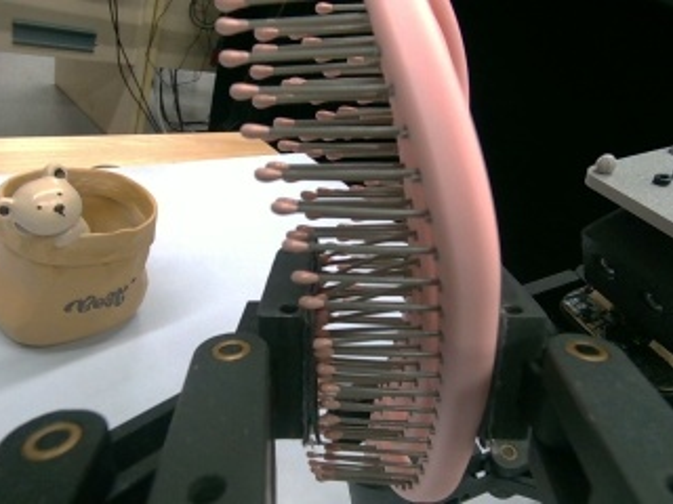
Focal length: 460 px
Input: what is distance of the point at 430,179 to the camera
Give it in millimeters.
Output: 68 mm.
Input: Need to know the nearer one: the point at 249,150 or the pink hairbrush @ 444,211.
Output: The pink hairbrush @ 444,211.
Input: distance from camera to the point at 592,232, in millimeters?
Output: 145 mm.
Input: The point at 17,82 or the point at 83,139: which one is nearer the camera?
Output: The point at 83,139.
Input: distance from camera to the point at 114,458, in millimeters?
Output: 62 mm.
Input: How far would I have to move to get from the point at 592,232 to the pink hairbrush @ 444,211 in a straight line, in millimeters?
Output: 101 mm.
